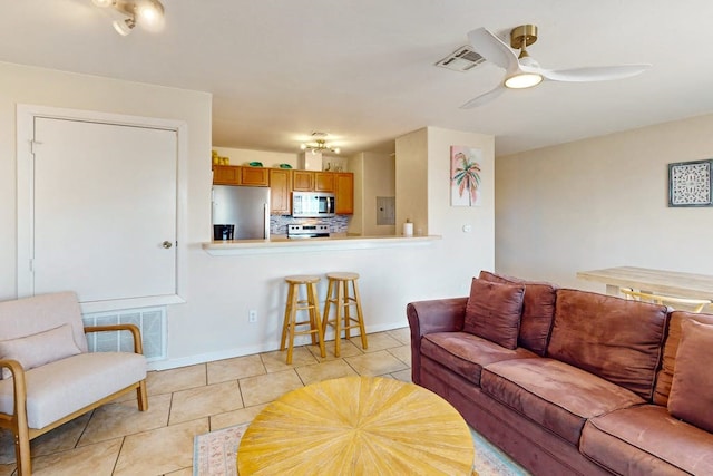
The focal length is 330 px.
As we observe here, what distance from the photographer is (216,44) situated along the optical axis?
85.3 inches

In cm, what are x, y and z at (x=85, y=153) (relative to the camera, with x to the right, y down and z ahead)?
(-214, -67, 264)

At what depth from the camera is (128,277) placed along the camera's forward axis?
2799 millimetres

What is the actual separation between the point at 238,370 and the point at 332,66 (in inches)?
102

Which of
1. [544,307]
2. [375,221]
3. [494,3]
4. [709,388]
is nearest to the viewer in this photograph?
[709,388]

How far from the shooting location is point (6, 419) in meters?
1.67

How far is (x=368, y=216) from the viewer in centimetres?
602

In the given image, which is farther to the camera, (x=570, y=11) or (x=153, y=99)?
(x=153, y=99)

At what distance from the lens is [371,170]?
595 cm

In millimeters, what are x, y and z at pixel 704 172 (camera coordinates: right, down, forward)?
(3748, -708, 3605)

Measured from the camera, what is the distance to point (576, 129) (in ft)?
14.1

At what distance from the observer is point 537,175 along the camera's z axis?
5445mm

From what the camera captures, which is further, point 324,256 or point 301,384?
point 324,256

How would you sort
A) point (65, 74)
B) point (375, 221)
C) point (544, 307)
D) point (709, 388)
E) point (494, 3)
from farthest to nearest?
1. point (375, 221)
2. point (65, 74)
3. point (544, 307)
4. point (494, 3)
5. point (709, 388)

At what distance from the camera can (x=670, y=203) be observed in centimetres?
390

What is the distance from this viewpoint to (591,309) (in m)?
1.92

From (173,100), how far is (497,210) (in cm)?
546

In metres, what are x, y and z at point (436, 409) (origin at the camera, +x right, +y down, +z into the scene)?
(0.34, 0.74, 1.45)

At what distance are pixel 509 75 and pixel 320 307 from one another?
269cm

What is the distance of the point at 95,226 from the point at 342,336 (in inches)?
98.4

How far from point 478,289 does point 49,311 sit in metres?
2.98

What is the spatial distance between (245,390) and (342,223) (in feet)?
13.9

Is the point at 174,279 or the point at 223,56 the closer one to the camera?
the point at 223,56
